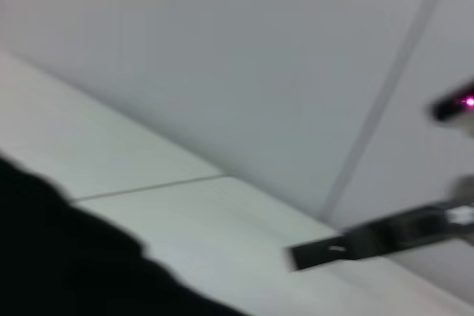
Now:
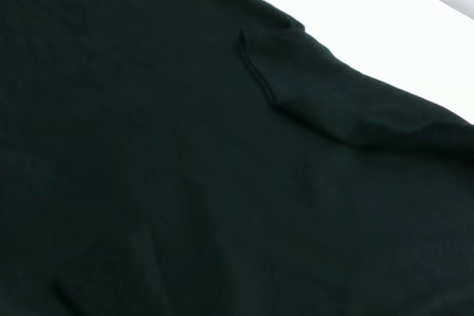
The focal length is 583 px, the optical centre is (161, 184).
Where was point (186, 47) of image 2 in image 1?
[21, 283]
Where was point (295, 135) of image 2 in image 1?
out of view
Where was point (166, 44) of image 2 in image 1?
out of view
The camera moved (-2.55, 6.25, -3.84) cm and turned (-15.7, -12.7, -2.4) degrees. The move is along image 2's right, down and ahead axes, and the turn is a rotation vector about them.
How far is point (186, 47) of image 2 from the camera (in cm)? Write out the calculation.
In image 1: (21, 283)
Lens distortion: small
With the camera's turn undone = (21, 283) rotated by (15.7, 12.7, 2.4) degrees = (154, 118)
Shift in y = 118 - 47 = 71 px
Pixels from centre = 118 - 184 = -66 px
Depth = (focal length * move down - pixels from centre * move ahead) / shift = (583 * 6.25 - (-66) * (-3.84)) / 71 = (3643.75 - 253.44) / 71 = 3390.31 / 71 = 47.8 cm
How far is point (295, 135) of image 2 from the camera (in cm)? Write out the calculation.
In image 1: out of view, so can't triangulate
Estimated depth ~ 42.4 cm
